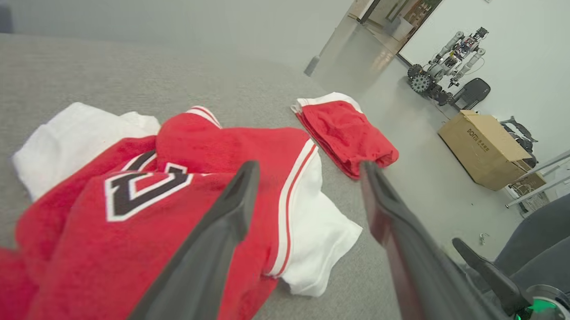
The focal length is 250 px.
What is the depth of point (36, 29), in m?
0.462
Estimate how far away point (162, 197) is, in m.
0.123
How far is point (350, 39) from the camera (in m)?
3.190
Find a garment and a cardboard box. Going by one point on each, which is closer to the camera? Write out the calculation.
Garment: pixel (353, 141), depth ≈ 38.9 cm
Cardboard box: pixel (487, 150), depth ≈ 185.8 cm
Compare the depths: 38.9 < 185.8
Closer: garment
